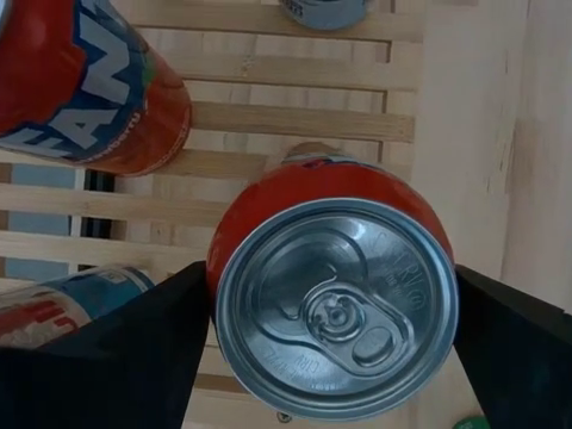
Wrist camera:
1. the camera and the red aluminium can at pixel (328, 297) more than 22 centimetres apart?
no
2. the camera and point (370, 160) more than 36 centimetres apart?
no
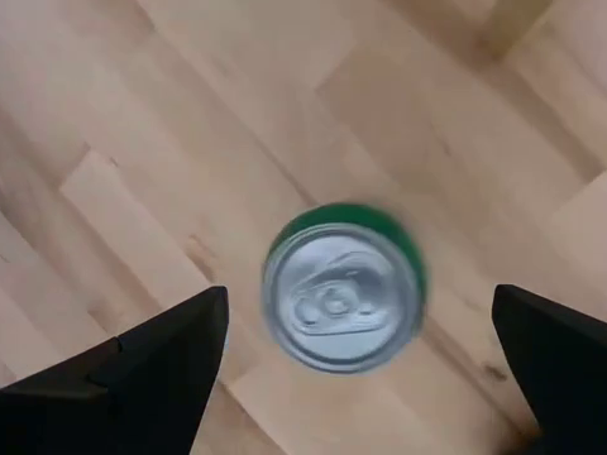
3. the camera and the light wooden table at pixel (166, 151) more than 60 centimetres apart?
no
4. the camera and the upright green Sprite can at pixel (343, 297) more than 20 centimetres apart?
no
